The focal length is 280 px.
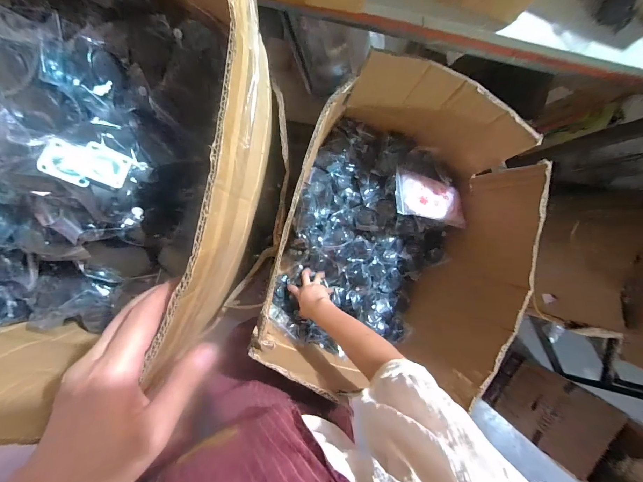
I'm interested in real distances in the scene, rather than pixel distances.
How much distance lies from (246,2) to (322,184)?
1.522 feet

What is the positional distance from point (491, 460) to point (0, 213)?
0.510 metres

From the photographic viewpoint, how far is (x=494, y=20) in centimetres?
44.8

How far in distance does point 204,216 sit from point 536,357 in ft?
5.785

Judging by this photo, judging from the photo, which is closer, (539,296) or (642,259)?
(642,259)

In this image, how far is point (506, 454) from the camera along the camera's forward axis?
147.4cm

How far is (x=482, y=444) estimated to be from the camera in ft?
0.804

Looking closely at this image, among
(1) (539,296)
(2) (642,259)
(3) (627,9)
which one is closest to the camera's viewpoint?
(3) (627,9)

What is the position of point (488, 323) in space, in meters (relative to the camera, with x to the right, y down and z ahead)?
(0.360, 0.178, 0.597)

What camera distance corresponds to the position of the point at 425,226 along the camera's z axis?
718 mm

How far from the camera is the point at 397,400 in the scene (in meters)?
0.339

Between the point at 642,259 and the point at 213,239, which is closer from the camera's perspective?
the point at 213,239

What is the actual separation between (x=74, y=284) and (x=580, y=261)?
4.544 ft

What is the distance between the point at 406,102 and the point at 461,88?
0.110m

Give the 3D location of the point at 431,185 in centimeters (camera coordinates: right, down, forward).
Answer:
(26.5, -13.3, 66.9)

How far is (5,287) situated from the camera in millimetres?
354

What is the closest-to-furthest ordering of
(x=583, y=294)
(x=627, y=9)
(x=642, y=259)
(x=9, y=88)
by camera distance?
(x=9, y=88) → (x=627, y=9) → (x=642, y=259) → (x=583, y=294)

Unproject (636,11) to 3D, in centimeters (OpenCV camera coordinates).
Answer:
(54.3, -39.6, 47.8)

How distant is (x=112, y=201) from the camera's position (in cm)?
26.8

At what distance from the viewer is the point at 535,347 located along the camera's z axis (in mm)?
1375

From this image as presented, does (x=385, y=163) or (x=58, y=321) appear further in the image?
(x=385, y=163)

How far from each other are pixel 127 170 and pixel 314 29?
794mm

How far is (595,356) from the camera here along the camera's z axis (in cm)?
139.4
